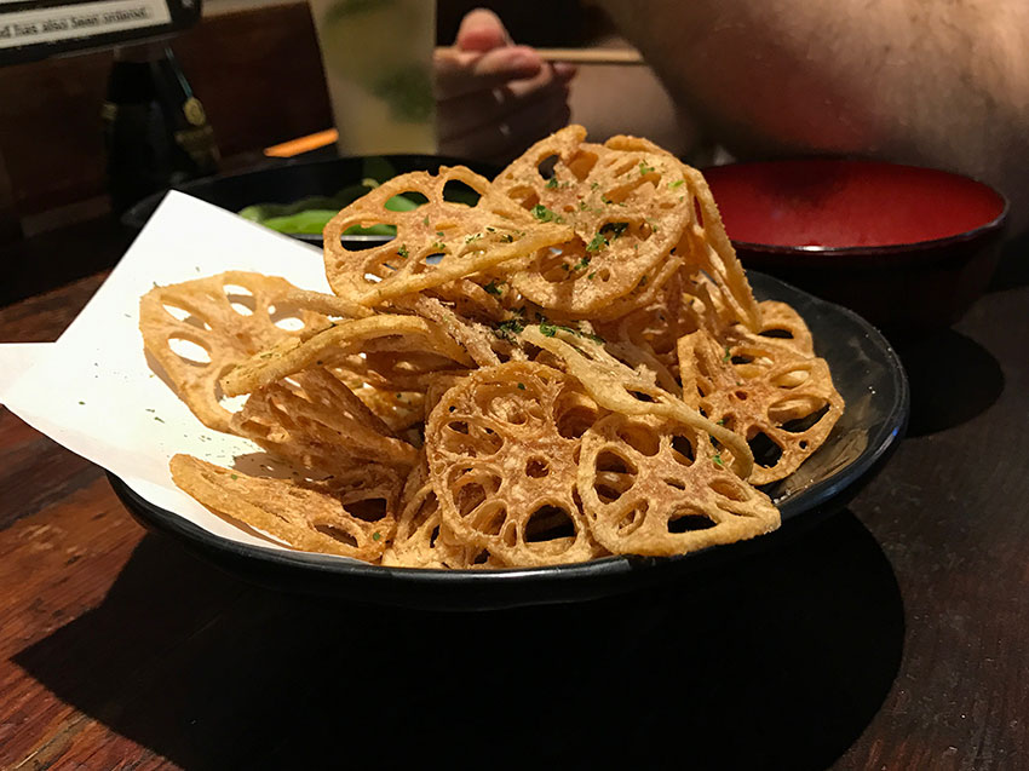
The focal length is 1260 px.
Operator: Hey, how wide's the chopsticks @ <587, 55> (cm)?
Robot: 0.7 cm
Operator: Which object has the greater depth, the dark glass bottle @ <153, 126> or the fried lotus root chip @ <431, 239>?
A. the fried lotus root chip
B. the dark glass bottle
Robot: B.
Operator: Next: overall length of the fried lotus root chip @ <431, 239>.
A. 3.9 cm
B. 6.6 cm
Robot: B.
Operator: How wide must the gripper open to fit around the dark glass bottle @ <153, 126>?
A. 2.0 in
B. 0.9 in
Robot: A.
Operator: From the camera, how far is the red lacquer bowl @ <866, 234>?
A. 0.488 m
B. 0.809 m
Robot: A.
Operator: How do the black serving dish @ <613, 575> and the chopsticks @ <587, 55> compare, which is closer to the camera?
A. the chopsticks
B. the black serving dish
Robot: B.
